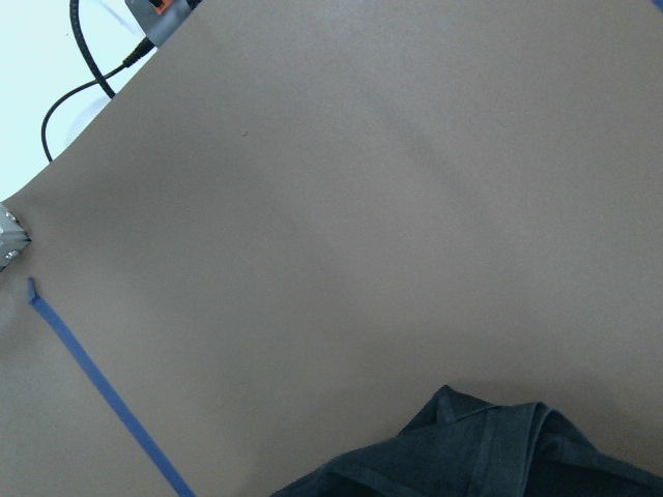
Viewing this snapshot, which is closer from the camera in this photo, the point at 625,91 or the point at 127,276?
the point at 625,91

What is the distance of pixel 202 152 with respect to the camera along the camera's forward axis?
30.1 cm

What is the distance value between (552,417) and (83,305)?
11.72 inches

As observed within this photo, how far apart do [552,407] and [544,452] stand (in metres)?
0.024

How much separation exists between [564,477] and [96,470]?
29.4 cm

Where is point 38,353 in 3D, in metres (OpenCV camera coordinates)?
(-0.203, 0.074, 0.329)

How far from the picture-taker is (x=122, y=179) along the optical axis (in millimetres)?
311

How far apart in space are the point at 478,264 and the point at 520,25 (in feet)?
0.441

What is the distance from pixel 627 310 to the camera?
25.8 centimetres

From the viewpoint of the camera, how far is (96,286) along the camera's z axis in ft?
1.043

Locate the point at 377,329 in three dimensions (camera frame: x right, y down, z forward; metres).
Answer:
(0.026, 0.049, 0.281)

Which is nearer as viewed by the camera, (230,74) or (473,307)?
(473,307)

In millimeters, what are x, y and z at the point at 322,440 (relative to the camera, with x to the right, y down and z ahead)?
(-6, 118, 292)

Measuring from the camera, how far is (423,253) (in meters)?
0.270

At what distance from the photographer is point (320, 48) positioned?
28.6 centimetres

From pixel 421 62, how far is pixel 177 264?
19.3 centimetres

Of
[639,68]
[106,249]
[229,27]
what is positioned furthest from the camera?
[106,249]

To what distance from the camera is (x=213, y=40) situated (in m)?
0.297

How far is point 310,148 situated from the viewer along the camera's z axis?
285mm

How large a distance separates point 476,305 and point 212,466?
7.65 inches

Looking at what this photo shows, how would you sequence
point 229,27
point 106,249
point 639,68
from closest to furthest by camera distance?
point 639,68 → point 229,27 → point 106,249

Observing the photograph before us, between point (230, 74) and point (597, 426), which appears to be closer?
point (597, 426)

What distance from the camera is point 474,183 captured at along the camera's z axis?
0.891 feet
